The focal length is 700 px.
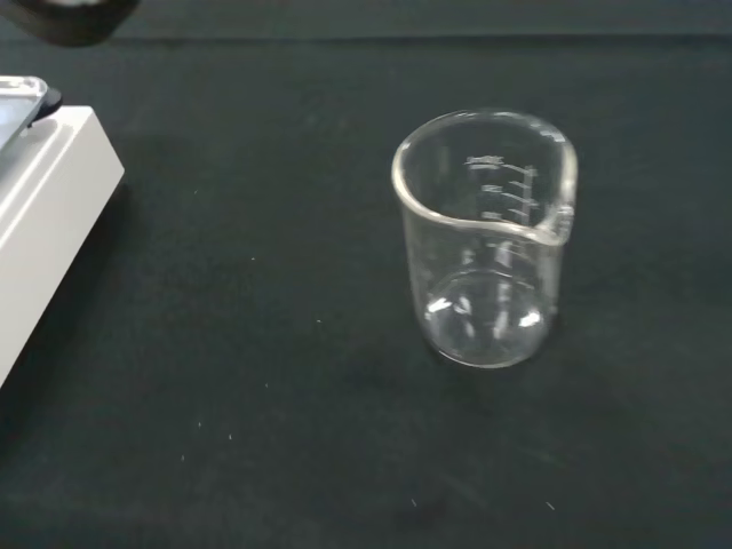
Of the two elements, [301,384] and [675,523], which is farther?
[301,384]

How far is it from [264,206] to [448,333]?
145mm

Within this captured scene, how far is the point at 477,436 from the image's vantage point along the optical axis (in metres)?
0.295

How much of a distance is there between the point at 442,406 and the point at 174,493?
0.388 feet

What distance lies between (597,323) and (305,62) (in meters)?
0.278

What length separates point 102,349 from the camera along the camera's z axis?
344mm

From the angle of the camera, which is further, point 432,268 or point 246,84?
point 246,84

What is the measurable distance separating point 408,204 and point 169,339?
0.493ft

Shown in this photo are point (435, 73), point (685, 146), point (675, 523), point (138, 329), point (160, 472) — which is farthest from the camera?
point (435, 73)

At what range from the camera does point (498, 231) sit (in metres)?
0.256

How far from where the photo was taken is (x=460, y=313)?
299 millimetres

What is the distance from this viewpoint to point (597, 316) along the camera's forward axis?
32.8cm

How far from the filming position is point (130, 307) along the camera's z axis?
0.359 metres

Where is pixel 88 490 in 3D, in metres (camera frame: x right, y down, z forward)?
(-0.118, 0.090, 0.297)

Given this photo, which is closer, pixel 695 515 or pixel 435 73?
pixel 695 515

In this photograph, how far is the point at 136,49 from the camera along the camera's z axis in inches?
20.38

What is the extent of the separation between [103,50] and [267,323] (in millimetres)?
297

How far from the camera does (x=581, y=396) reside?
30.3 cm

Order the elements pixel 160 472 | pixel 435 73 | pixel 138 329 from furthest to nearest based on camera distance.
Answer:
1. pixel 435 73
2. pixel 138 329
3. pixel 160 472

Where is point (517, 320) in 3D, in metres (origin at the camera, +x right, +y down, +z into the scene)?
(0.063, 0.019, 0.299)

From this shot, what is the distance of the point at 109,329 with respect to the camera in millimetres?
351

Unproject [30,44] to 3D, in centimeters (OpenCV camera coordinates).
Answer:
(-25.8, -17.7, 53.6)

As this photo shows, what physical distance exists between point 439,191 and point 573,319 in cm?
9.1
